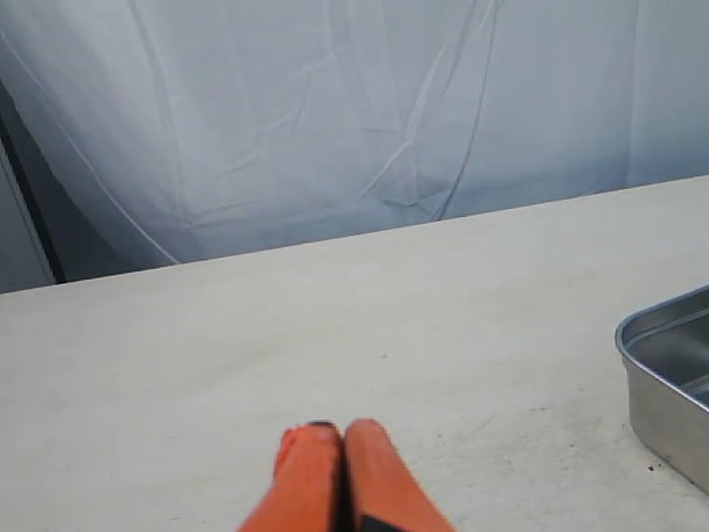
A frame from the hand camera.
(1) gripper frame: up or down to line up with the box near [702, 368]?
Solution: down
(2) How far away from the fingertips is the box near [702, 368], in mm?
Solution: approximately 367 millimeters
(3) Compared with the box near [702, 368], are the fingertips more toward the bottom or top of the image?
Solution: bottom
